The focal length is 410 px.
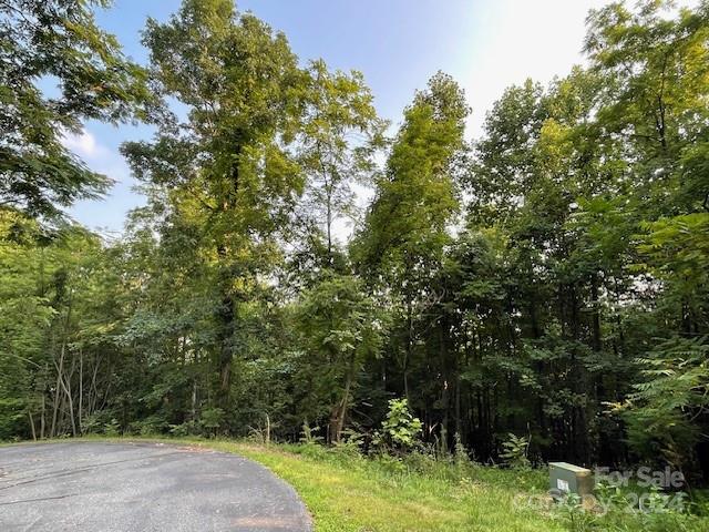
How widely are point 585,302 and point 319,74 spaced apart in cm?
977

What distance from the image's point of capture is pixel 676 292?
5605mm

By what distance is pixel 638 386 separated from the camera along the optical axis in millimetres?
5074

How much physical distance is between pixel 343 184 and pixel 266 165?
1.98m

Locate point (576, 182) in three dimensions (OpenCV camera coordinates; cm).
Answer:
(607, -229, 1125)

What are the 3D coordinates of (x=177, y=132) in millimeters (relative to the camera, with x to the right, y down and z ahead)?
(-5180, -3913, 12062)

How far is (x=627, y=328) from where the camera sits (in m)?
12.0

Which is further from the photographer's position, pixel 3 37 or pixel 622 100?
pixel 622 100

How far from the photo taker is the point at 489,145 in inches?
603

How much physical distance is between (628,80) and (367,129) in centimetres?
555

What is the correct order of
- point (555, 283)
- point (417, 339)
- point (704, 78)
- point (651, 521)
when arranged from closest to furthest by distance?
point (651, 521)
point (704, 78)
point (555, 283)
point (417, 339)

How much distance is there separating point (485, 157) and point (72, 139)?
1341 cm

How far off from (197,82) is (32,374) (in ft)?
42.8

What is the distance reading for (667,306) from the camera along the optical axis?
802 centimetres

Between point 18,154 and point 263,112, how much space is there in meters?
7.03

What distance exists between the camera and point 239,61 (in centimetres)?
1151

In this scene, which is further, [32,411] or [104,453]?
[32,411]

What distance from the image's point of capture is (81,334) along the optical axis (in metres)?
14.3

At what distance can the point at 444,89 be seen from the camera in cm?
1405

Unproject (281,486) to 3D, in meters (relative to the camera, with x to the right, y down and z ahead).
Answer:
(-0.87, 2.63, 4.92)

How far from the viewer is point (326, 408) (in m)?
11.0

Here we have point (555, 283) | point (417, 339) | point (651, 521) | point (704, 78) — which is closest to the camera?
point (651, 521)
